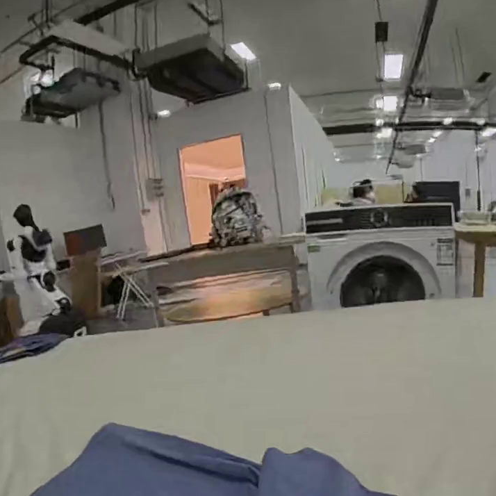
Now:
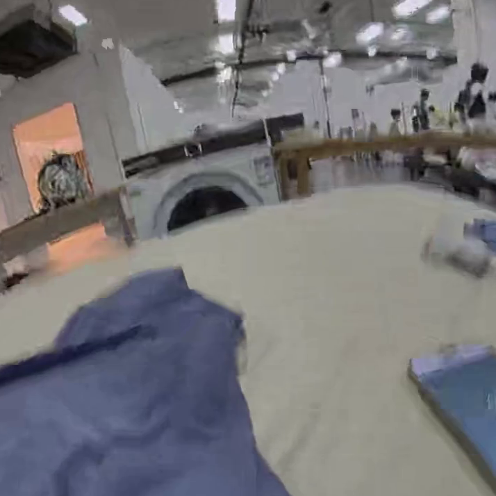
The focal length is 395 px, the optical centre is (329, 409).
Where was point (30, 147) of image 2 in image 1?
[195, 171]
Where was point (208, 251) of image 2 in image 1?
[414, 348]
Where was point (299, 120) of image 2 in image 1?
[454, 188]
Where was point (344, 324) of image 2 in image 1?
out of view
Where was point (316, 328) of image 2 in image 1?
out of view
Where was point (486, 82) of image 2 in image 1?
out of view
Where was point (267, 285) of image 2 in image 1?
out of view
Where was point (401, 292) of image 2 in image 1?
out of view
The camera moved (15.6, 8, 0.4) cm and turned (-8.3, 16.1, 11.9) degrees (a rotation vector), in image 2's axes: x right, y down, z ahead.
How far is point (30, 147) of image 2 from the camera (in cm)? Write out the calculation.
Same point in image 1: (195, 171)
Lens distortion: too large to triangulate
Depth by eye ~ 413.9 cm
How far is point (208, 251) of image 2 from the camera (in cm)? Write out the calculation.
Same point in image 1: (414, 348)
Lens distortion: too large to triangulate
Depth by eye ~ 71.6 cm
